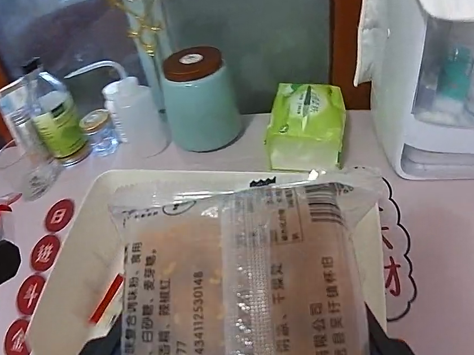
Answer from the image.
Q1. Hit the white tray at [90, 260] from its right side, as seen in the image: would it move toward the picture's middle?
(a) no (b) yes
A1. a

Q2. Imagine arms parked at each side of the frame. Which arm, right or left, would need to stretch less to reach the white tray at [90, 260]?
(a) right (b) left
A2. b

